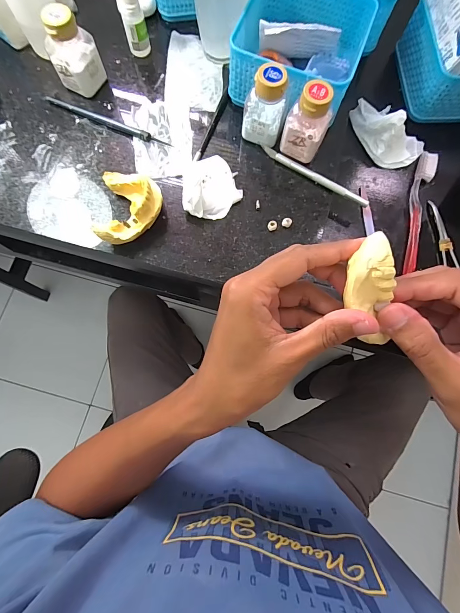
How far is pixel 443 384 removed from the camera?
0.559ft

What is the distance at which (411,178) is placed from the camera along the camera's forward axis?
37.4 centimetres

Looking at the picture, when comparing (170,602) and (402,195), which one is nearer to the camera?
(170,602)

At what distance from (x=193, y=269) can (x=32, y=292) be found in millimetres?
908

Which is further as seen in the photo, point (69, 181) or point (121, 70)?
point (121, 70)

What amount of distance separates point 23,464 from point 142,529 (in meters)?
0.253

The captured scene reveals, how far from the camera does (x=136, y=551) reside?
0.226 meters

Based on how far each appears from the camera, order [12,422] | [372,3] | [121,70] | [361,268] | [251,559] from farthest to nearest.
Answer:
[12,422], [121,70], [372,3], [251,559], [361,268]

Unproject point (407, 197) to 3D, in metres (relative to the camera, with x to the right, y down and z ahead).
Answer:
(0.213, -0.130, 0.366)

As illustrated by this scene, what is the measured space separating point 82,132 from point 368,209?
342 mm

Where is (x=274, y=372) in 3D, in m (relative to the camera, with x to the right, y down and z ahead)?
(0.027, 0.041, 0.187)

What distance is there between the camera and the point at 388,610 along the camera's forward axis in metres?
0.216

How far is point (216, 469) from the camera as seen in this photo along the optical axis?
36.1 centimetres

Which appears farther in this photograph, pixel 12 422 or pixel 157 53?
pixel 12 422

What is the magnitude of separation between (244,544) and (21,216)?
0.373m

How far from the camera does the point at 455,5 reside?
12.44 inches

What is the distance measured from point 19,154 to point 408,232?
45.0 cm

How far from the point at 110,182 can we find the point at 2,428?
4.383ft

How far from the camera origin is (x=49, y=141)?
34.5 cm

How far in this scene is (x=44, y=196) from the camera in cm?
32.7

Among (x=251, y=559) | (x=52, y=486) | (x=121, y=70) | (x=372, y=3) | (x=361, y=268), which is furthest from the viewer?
(x=121, y=70)

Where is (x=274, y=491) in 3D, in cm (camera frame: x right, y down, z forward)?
(4.9, 20.7, 34.2)

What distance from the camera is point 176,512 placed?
29.0 cm
